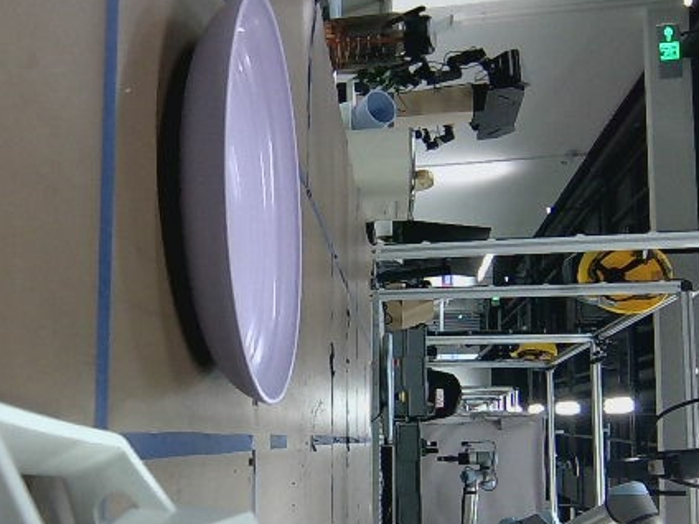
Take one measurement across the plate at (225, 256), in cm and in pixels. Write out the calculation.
Actual span: about 17.0 cm
Edge pixels: (227, 2), (254, 398)
Span in pixels = sqrt((254 - 227)^2 + (398 - 2)^2) = 397 px
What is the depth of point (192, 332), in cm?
33.9
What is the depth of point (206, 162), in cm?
29.0
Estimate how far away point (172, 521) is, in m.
0.18
